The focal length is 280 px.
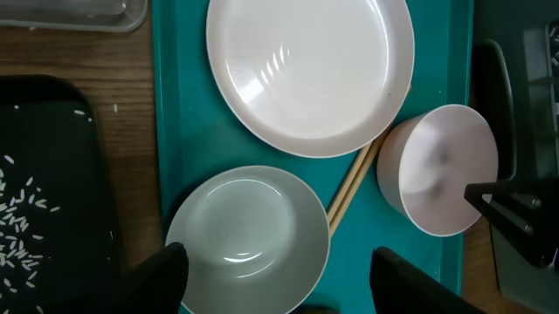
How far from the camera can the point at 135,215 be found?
8.69 inches

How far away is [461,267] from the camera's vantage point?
1.015 feet

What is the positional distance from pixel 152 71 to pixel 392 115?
0.207 metres

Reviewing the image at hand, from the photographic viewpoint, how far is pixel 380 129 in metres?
0.256

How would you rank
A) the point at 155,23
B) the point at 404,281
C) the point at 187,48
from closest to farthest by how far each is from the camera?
the point at 404,281, the point at 155,23, the point at 187,48

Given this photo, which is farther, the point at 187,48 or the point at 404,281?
the point at 187,48

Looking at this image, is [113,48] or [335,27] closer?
[113,48]

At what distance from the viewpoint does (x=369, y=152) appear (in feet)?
0.899

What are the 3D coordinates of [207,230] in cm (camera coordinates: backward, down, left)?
(-23.3, 6.0, 6.0)

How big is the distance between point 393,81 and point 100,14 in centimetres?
24.6

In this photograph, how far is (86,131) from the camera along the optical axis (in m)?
0.203

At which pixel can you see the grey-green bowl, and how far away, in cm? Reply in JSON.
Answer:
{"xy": [249, 231], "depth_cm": 24.4}

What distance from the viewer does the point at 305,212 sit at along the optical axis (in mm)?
230

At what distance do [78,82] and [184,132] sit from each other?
3.18 inches

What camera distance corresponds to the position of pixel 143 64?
21.4 cm

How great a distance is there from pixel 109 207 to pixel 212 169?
0.081 m

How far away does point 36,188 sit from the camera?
0.197 metres

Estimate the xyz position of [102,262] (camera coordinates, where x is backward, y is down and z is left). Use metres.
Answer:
(-0.213, 0.079, 0.135)
